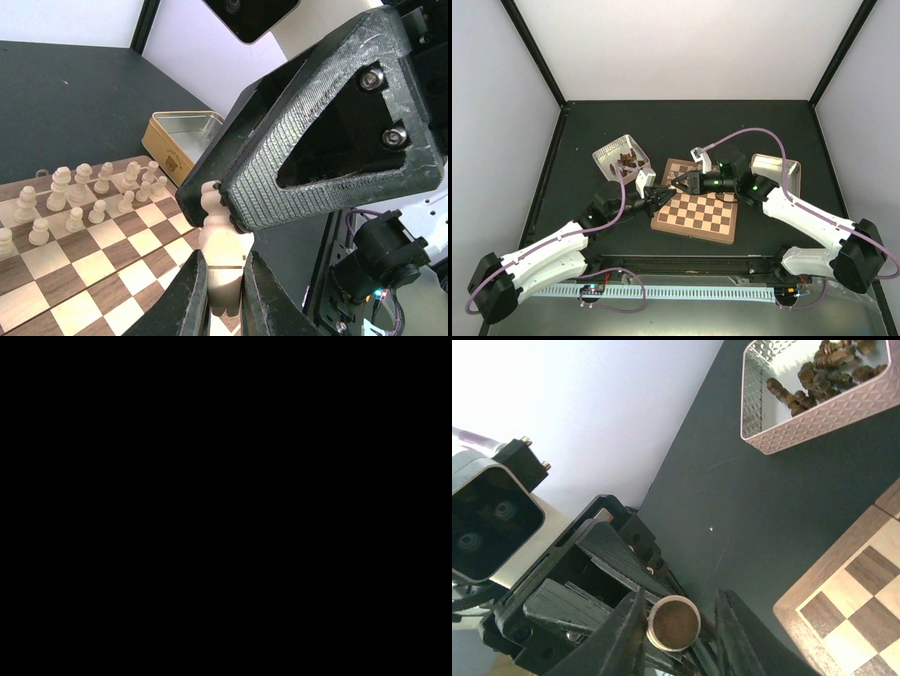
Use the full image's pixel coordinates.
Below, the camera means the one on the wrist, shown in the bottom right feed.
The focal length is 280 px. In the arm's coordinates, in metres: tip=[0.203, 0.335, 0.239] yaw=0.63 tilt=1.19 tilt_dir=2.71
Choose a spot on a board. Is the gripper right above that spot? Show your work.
Board: at (854, 613)
Going straight down, the gripper lands at: (681, 604)
Error right in the picture ≈ -0.019 m (measured parallel to the ground, though from here the point appears right of the landing spot)
Error up in the picture ≈ 0.016 m (measured parallel to the ground, though from here the point appears below the landing spot)
Picture right, in the arm's axes = (cos(yaw), sin(yaw)) = (cos(0.63), sin(0.63)) = (0.808, 0.589)
Picture up, in the arm's axes = (-sin(yaw), cos(yaw)) = (-0.589, 0.808)
Move = error right × picture right + error up × picture up = -0.019 × (0.808, 0.589) + 0.016 × (-0.589, 0.808) = (-0.025, 0.002) m
Target = tip + move = (0.203, 0.335) + (-0.025, 0.002) = (0.178, 0.337) m
Distance to move = √((-0.025)² + 0.002²) = 0.025 m
Lined up (within 0.02 m)? 0.025 ≥ 0.02, so no
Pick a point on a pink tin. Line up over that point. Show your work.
Pink tin: at (816, 420)
Going straight down, the gripper lands at: (681, 604)
Error right in the picture ≈ 0.001 m
Error up in the picture ≈ 0.218 m
Picture right, in the arm's axes = (cos(yaw), sin(yaw)) = (cos(0.63), sin(0.63)) = (0.808, 0.589)
Picture up, in the arm's axes = (-sin(yaw), cos(yaw)) = (-0.589, 0.808)
Move = error right × picture right + error up × picture up = 0.001 × (0.808, 0.589) + 0.218 × (-0.589, 0.808) = (-0.128, 0.177) m
Target = tip + move = (0.203, 0.335) + (-0.128, 0.177) = (0.075, 0.512) m
Distance to move = √((-0.128)² + 0.177²) = 0.218 m
Lined up to begin with (within 0.02 m)? 0.218 ≥ 0.02, so no
